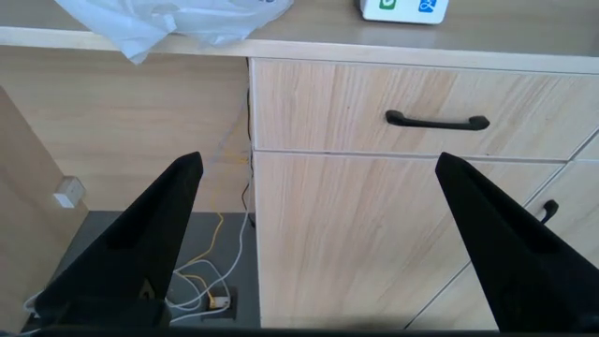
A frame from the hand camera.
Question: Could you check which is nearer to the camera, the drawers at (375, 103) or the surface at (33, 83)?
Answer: drawers at (375, 103)

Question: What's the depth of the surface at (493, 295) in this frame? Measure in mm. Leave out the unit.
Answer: 94

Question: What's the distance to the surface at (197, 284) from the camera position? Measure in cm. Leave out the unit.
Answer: 106.6

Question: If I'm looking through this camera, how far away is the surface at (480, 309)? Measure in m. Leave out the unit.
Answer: 0.848

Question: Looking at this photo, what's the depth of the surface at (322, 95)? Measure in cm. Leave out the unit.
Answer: 35.7

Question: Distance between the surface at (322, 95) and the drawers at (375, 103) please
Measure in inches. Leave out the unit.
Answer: 2.7

